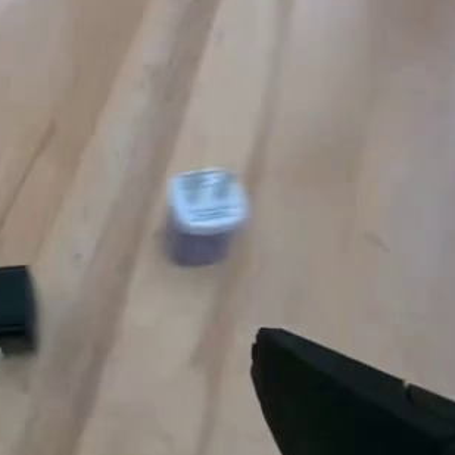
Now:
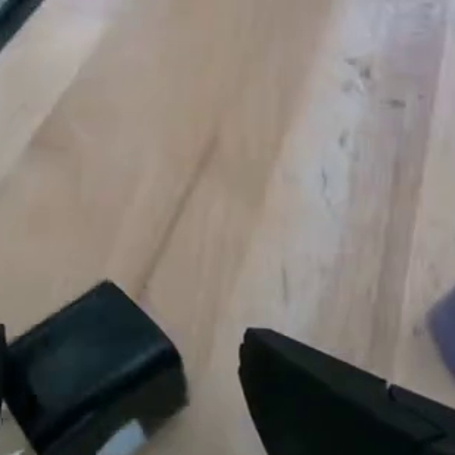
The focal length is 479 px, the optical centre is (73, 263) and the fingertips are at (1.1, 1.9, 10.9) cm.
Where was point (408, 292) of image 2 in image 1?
[154, 212]
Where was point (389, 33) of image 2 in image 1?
[172, 47]
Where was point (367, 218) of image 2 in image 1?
[138, 173]
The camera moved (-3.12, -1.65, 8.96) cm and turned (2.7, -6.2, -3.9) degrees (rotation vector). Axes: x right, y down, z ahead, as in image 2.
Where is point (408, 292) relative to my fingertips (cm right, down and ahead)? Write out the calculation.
In image 1: (154, 212)
Lens distortion: small
Without the rotation = (154, 212) rotated by (-2.7, 6.2, 3.9) degrees = (211, 241)
Parallax in x = 211 - 408 = -197 px
Pixels from centre = 211 - 73 = 138 px
Depth = (focal length * move right - pixels from centre * move ahead) / parallax = (479 * (-3.12) - 138 * 8.96) / (-197) = (-1494.48 - 1236.48) / (-197) = -2730.96 / (-197) = 13.9 cm
Right of the camera ~ 9.9 cm
Down from the camera ~ 0.8 cm
Offset = (right, down, depth) - fingertips = (9.9, 0.8, 13.9) - (1.1, 1.9, 10.9) = (8.8, -1.1, 3.0) cm
Would closing now pinch that exact spot? no
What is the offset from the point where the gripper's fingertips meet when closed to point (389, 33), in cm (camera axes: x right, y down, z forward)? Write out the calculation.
In image 1: (172, 47)
Lens distortion: small
Without the rotation = (172, 47) rotated by (-2.7, 6.2, 3.9) degrees = (239, 77)
Parallax in x = 239 - 389 = -150 px
Pixels from centre = 239 - 73 = 166 px
Depth = (focal length * move right - pixels from centre * move ahead) / parallax = (479 * (-3.12) - 166 * 8.96) / (-150) = (-1494.48 - 1487.36) / (-150) = -2981.84 / (-150) = 19.9 cm
Right of the camera ~ 13.3 cm
Down from the camera ~ -9.7 cm
Offset = (right, down, depth) - fingertips = (13.3, -9.7, 19.9) - (1.1, 1.9, 10.9) = (12.2, -11.6, 9.0) cm
Would closing now pinch that exact spot? no
